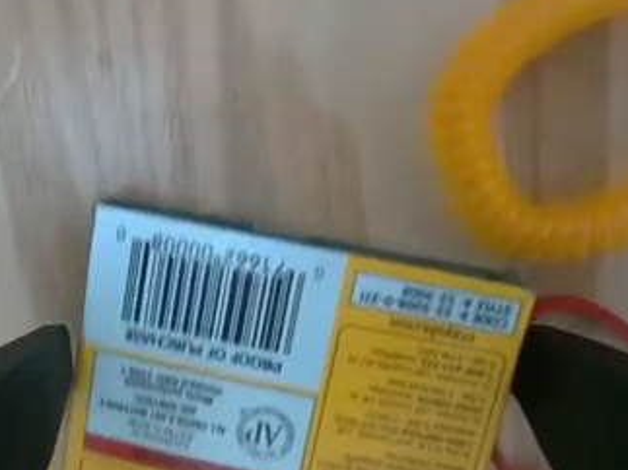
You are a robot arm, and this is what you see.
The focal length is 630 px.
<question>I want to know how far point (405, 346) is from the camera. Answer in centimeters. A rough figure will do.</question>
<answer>10</answer>
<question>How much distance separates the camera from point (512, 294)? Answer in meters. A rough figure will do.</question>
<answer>0.10</answer>
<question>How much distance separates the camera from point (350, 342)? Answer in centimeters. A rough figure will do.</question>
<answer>10</answer>
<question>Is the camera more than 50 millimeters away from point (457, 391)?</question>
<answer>Yes</answer>
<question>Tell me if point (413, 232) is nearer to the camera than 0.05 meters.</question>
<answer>No</answer>
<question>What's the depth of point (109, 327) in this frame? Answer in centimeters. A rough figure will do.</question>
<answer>10</answer>
